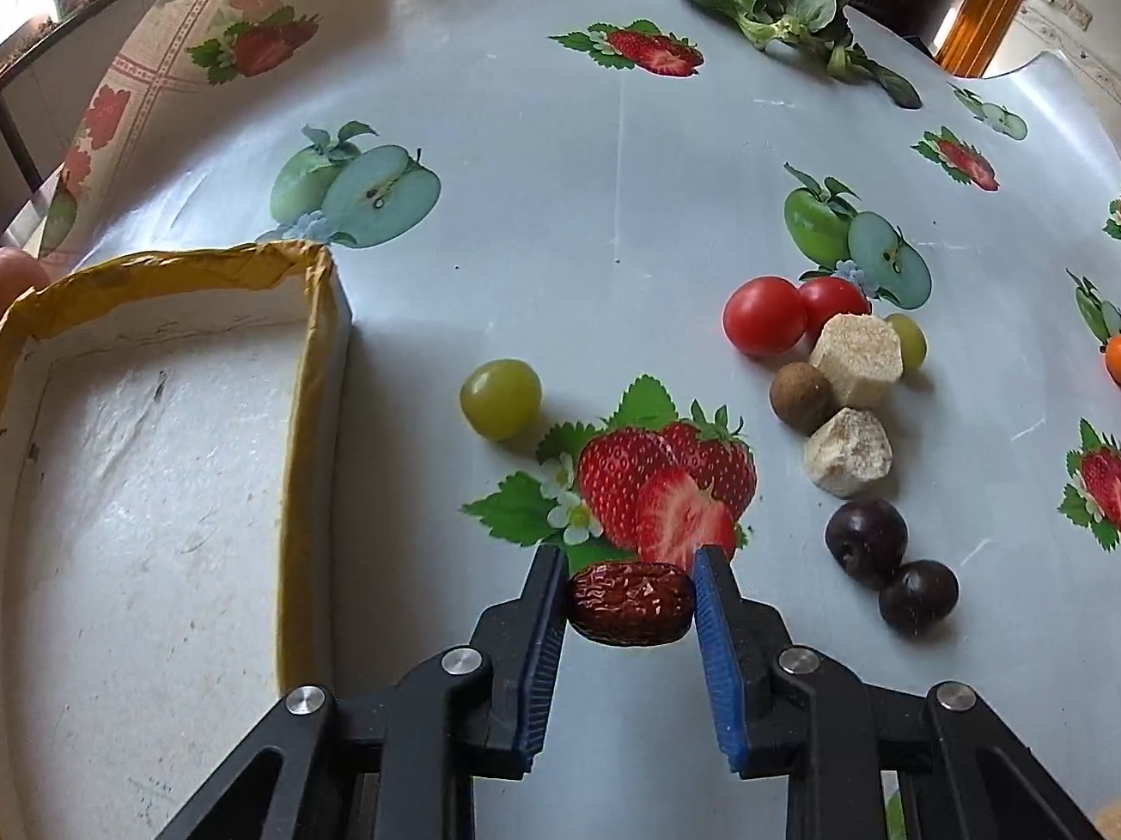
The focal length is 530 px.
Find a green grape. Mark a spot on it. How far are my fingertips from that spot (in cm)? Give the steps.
Where the fingertips would meet: pixel (627, 562), depth ≈ 13.1 cm
Green grape: pixel (499, 398), depth ≈ 15.7 cm
Forward = object depth - fingertip depth = 15.7 - 13.1 = 2.6 cm
Right of the fingertips ≈ -3.9 cm
Down from the fingertips ≈ -4.3 cm
Distance = √(forward² + right² + down²) = √(2.6² + (-3.9)² + (-4.3)²) = 6.4 cm
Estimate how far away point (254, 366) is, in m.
0.161
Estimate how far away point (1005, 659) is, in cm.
15.0
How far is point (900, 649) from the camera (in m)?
0.151
